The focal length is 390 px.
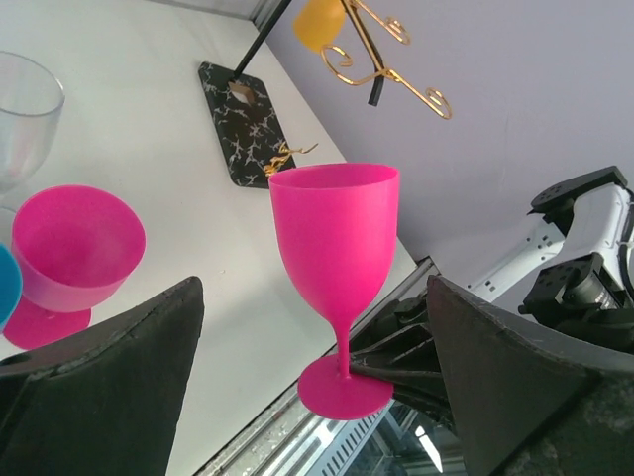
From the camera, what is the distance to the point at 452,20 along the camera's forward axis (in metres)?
0.74

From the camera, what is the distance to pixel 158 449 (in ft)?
0.35

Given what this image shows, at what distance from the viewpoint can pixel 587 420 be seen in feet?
0.20

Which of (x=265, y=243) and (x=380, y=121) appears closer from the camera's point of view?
(x=265, y=243)

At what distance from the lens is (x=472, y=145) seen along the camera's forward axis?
2.569ft

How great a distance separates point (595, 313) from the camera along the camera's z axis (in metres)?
0.32

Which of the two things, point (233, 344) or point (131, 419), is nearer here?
point (131, 419)

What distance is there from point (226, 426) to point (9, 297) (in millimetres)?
279

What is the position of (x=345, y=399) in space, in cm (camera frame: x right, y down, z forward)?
(1.9, 11.7, 28.2)

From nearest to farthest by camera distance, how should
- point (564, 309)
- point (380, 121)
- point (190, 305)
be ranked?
point (190, 305) < point (564, 309) < point (380, 121)

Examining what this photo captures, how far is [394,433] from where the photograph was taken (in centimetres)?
121.1

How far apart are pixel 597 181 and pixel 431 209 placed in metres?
0.40

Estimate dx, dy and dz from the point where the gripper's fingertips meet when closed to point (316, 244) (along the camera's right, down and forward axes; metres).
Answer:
(0.000, -0.015, 0.079)

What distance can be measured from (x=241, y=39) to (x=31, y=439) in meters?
0.93

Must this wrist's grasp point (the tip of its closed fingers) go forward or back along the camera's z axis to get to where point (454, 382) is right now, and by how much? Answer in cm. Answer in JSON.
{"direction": "back", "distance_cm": 2.9}

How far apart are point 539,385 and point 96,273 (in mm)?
331

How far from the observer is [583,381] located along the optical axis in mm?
61

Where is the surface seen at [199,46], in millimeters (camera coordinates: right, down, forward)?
(-234, -374, 743)

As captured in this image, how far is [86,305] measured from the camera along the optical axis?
29.1 centimetres

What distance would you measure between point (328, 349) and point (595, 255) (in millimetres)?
365

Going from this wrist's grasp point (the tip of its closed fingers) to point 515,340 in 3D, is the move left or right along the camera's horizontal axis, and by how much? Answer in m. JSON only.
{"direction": "right", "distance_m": 0.046}

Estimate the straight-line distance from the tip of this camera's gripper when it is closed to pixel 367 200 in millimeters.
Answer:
83

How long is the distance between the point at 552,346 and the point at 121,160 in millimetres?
549

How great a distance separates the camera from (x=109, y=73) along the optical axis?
1.866 feet

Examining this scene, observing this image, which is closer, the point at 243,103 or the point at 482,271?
the point at 482,271

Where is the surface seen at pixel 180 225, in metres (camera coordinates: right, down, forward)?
(-0.189, -0.018, 0.523)

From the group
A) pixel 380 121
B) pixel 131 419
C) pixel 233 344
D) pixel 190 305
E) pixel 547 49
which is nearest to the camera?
pixel 131 419
